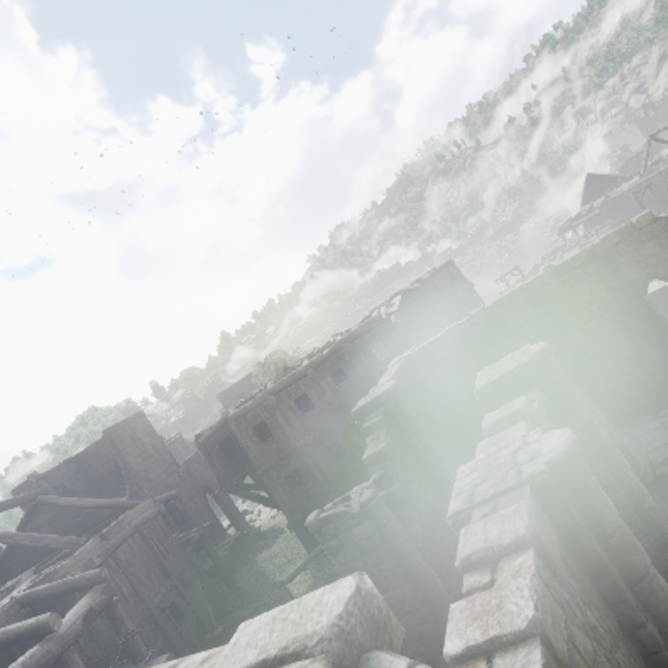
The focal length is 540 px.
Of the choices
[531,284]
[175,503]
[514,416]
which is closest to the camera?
[514,416]

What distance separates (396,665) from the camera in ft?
5.24

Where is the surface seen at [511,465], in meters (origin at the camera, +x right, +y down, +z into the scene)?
(2.13, 1.58, 6.39)

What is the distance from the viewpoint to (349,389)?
2602 cm

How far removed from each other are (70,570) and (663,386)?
2088cm

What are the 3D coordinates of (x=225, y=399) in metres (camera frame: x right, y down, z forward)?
(-10.79, 6.72, 54.89)

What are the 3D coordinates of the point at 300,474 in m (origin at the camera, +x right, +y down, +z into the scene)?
(-1.56, 6.69, 25.77)

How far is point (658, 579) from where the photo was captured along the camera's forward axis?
242 inches

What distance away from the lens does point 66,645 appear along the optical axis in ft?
41.4

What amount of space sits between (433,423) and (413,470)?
405cm

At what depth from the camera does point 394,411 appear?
17.0 m

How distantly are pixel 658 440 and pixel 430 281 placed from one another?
33.0 meters

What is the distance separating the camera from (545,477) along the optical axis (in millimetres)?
5767

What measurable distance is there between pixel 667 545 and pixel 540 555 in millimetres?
7505

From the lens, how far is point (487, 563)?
4948 millimetres

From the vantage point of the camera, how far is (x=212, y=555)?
87.2 feet

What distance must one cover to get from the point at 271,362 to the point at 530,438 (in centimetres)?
4296

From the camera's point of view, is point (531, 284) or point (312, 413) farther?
point (312, 413)

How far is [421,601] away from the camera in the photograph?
1213 cm

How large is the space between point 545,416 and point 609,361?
11868mm

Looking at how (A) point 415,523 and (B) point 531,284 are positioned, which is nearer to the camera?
(A) point 415,523

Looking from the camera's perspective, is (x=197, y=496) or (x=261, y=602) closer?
(x=261, y=602)

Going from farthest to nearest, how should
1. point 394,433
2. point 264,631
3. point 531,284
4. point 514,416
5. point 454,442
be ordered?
1. point 454,442
2. point 531,284
3. point 394,433
4. point 514,416
5. point 264,631
